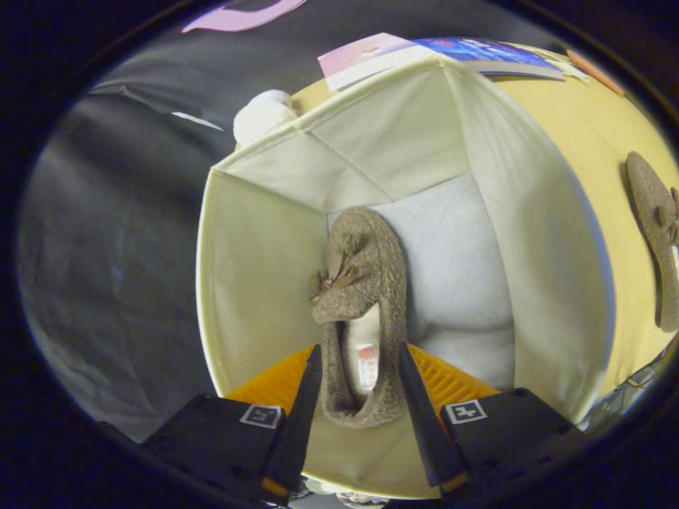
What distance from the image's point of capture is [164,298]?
0.46 metres

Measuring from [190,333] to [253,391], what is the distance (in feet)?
1.92

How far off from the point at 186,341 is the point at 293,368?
0.57 m

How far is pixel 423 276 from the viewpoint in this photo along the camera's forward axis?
0.21 metres

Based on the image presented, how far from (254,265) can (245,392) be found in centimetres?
11.8

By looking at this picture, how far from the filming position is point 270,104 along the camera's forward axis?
32.9 centimetres

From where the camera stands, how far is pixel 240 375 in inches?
5.27

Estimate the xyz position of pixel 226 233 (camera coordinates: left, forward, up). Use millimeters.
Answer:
(86, 162, 19)

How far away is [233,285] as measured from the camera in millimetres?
156

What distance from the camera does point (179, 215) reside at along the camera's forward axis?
1.759 feet

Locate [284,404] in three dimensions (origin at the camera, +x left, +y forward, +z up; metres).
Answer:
(0.022, 0.068, -0.064)

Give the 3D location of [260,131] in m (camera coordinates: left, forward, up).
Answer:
(0.150, 0.353, 0.260)

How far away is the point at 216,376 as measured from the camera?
12.1 centimetres

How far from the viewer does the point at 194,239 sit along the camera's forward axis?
574 millimetres

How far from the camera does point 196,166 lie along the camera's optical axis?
58.2cm
